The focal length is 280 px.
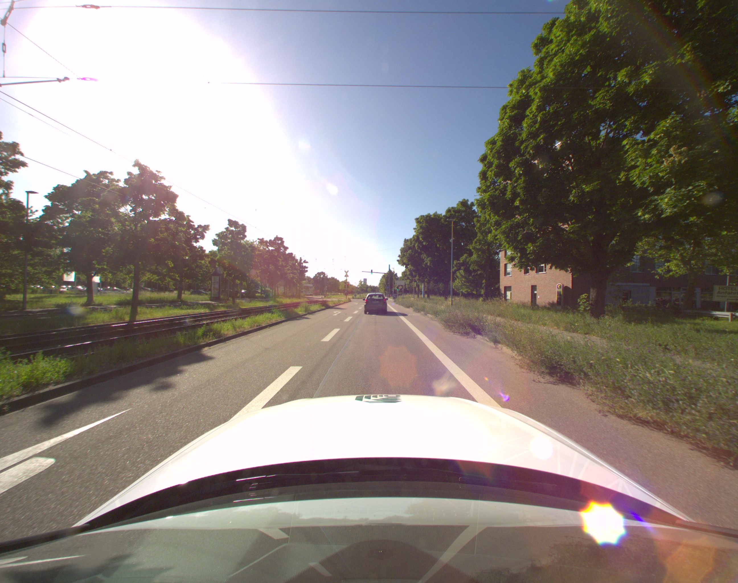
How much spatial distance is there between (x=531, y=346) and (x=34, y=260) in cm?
3703

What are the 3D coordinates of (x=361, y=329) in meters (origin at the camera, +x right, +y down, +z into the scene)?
(-0.53, 1.60, 11.25)

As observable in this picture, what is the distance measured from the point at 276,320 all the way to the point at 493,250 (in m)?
17.9

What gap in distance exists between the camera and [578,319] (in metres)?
11.4

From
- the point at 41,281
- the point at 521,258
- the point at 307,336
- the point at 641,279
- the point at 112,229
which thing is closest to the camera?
the point at 307,336

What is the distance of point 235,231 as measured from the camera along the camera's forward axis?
1063 inches

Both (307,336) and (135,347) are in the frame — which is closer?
(135,347)

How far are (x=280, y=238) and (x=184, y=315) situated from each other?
23470 mm

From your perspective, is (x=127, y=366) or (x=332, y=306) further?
(x=332, y=306)

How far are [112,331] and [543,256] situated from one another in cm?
1904

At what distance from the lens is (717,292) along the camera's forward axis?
1746 centimetres

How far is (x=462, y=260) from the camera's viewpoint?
2509 centimetres

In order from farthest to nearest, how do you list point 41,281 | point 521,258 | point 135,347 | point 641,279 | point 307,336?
1. point 641,279
2. point 41,281
3. point 521,258
4. point 307,336
5. point 135,347

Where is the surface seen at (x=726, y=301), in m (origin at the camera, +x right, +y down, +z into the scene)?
(21.98, 0.70, 17.24)

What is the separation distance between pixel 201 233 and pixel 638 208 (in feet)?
153

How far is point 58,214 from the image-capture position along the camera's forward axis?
23690 mm

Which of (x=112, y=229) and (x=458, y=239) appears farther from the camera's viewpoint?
(x=458, y=239)

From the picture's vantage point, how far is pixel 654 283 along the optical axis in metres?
33.9

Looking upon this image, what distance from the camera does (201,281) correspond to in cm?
4100

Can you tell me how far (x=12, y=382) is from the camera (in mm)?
4041

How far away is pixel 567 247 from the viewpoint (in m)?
12.1

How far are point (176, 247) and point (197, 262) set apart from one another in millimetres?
28928

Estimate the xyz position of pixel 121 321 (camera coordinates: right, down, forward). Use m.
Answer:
(-12.90, 1.58, 14.10)
